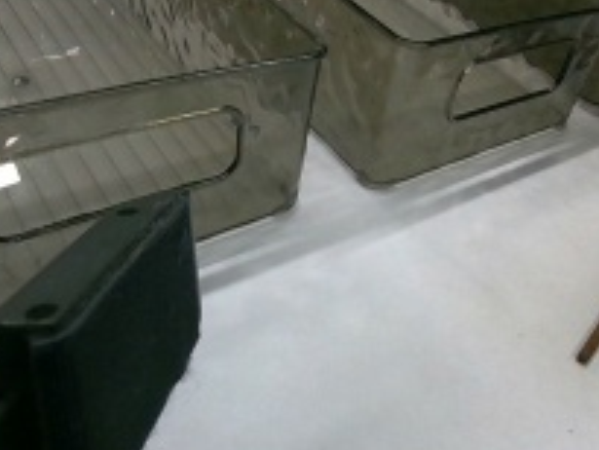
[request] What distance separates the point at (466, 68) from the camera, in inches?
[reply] From where the picture was taken, the point at (466, 68) is about 10.1in away.
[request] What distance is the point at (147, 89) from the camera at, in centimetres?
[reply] Seen from the camera, the point at (147, 89) lies at a depth of 19.3cm.
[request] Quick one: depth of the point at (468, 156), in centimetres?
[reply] Along the camera's viewing axis, the point at (468, 156) is 30.9cm out.
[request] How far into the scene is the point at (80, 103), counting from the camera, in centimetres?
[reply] Measured from the camera, the point at (80, 103) is 18.5cm away.
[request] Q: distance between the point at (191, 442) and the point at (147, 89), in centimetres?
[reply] Going straight from the point at (191, 442) to the point at (147, 89) covers 10.4cm.
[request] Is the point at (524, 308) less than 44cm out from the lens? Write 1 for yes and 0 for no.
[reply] 1
